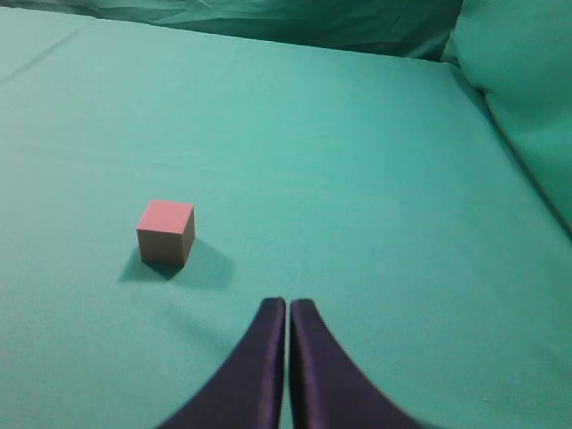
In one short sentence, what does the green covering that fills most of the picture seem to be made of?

It seems to be made of fabric.

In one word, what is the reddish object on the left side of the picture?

Block

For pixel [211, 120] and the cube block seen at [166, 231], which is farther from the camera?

Pixel [211, 120]

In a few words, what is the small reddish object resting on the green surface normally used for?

Stacking or building

